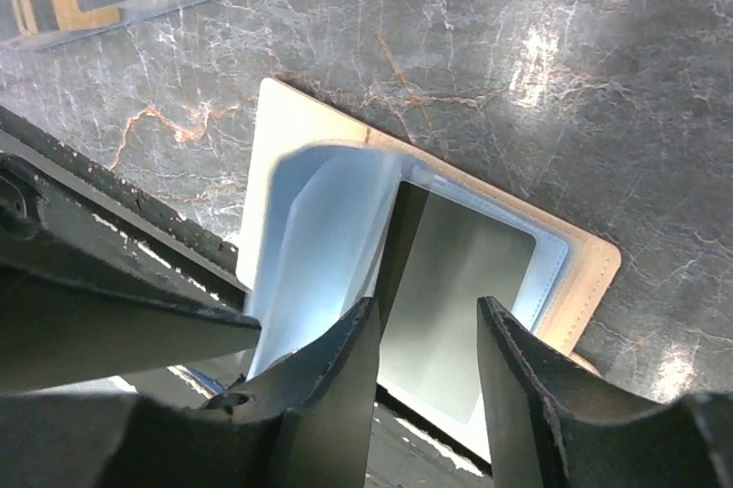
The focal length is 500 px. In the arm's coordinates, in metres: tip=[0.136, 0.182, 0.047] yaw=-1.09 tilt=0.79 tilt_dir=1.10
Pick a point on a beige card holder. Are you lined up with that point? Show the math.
Beige card holder: pixel (297, 122)
Going straight down, the gripper lands at: (481, 273)
Offset right in the picture ≈ -0.085 m
Offset up in the picture ≈ 0.053 m
Picture right, in the arm's axes = (cos(yaw), sin(yaw)) = (cos(-1.09), sin(-1.09)) = (0.462, -0.887)
Picture up, in the arm's axes = (-sin(yaw), cos(yaw)) = (0.887, 0.462)
Move = offset right × picture right + offset up × picture up = -0.085 × (0.462, -0.887) + 0.053 × (0.887, 0.462) = (0.008, 0.100) m
Goal = tip + move = (0.136, 0.182) + (0.008, 0.100) = (0.144, 0.282) m
Distance to move = √(0.008² + 0.100²) = 0.100 m
Lined up (within 0.02 m)? 0.100 ≥ 0.02, so no
